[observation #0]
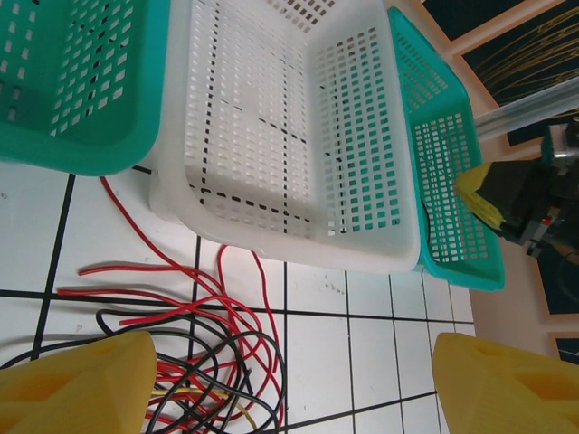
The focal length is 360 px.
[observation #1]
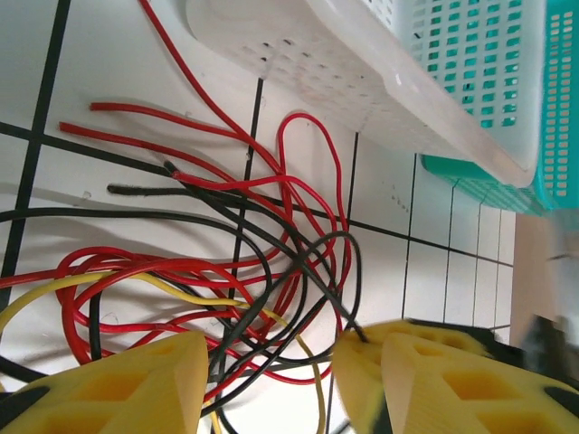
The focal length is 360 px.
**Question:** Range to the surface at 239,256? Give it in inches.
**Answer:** 7.8 inches

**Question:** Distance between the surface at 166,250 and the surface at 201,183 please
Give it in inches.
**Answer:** 1.4 inches

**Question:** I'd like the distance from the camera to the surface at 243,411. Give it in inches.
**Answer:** 7.9 inches

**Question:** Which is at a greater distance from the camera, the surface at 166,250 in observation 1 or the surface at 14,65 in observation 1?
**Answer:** the surface at 166,250 in observation 1

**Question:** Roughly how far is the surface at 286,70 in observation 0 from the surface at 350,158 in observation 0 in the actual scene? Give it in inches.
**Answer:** 5.3 inches

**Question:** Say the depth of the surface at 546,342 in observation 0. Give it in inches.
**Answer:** 25.5 inches

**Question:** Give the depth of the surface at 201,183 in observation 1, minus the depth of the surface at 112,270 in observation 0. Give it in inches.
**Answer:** -2.6 inches

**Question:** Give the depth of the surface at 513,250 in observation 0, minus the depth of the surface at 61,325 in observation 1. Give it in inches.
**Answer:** 22.8 inches

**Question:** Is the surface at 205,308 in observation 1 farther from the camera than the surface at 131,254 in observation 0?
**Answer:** no

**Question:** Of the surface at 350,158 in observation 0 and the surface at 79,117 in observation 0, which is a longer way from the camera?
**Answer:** the surface at 350,158 in observation 0

